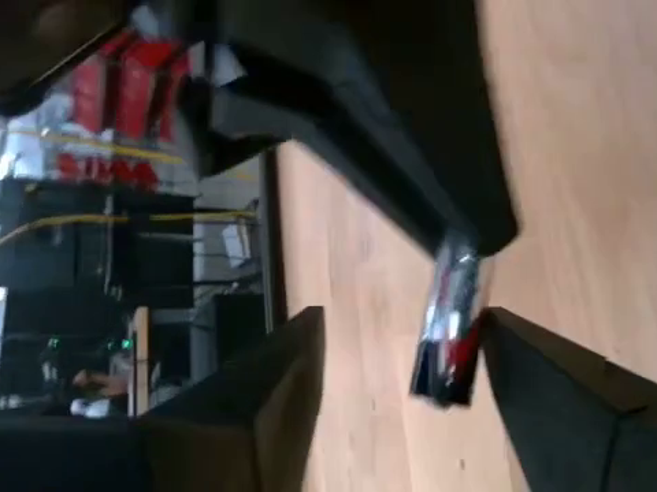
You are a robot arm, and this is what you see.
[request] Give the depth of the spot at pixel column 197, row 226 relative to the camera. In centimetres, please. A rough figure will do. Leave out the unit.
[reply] 322
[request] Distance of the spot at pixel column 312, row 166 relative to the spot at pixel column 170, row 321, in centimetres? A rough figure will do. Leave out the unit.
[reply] 246
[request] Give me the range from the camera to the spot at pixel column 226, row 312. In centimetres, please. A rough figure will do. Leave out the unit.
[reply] 245
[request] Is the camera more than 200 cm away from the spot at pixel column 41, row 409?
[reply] yes
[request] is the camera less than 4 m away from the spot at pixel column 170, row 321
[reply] yes
